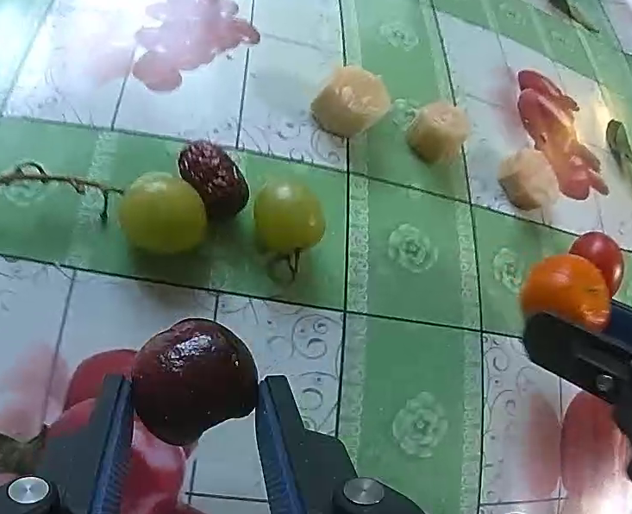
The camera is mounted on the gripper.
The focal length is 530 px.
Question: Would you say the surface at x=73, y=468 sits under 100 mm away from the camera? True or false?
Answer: True.

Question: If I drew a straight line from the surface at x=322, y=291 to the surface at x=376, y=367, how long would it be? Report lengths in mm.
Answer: 34 mm.

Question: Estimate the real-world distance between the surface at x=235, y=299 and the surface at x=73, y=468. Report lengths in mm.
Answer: 105 mm.

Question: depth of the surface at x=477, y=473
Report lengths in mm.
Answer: 186 mm.

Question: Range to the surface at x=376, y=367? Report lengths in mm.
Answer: 188 mm.

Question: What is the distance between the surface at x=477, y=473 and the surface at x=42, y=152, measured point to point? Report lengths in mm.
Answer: 205 mm.

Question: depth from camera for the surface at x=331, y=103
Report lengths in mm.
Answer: 210 mm.

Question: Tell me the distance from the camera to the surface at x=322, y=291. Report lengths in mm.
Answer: 193 mm.

